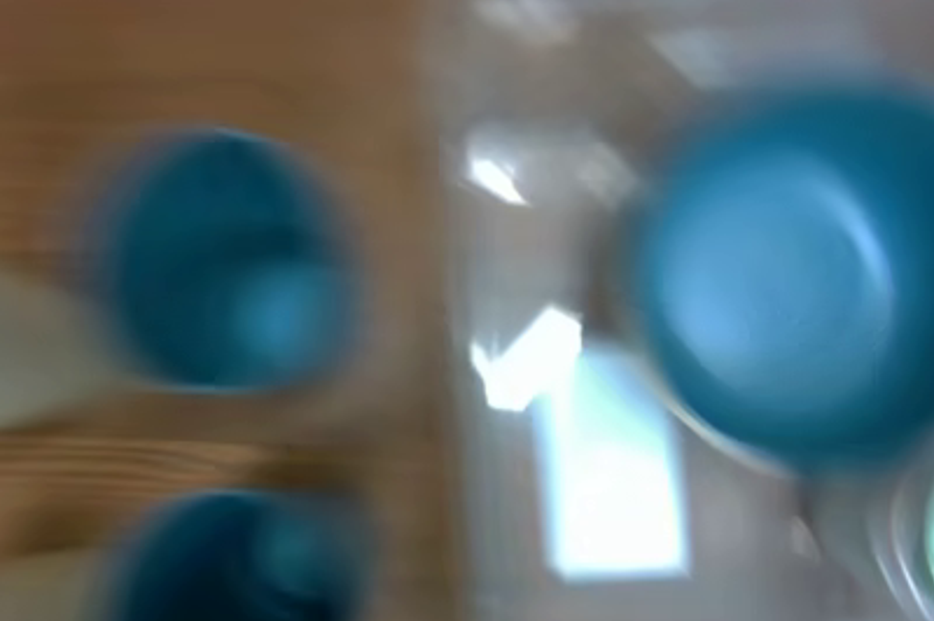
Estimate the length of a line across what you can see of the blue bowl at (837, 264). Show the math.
True size ≈ 17.0 cm
Edge pixels: (736, 105), (929, 433)
Size in the image = √((929 - 736)² + (433 - 105)²) = 381 px
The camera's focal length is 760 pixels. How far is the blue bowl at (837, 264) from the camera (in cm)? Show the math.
Distance = focal length × true size / size in the image = 760 × 17.0 / 381 = 33.9 cm
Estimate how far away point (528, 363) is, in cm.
39.5
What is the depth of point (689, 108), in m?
0.387
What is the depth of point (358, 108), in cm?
39.5
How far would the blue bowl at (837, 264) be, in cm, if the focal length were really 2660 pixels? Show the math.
Distance = focal length × true size / size in the image = 2660 × 17.0 / 381 = 118.7 cm
